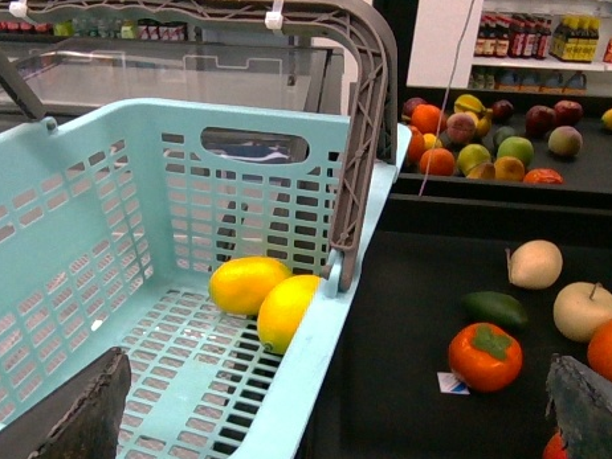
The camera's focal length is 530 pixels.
Measured from the camera, the surface at 388,175 is 13.0 inches away.
Looking through the camera, the surface at 137,216 is about 20.8 inches away.
The surface at 578,352 sits deeper in the scene than the surface at 282,303, by 11.0 inches.
Taking depth into account, the surface at 282,303 and the surface at 578,352 are 19.6 inches apart.
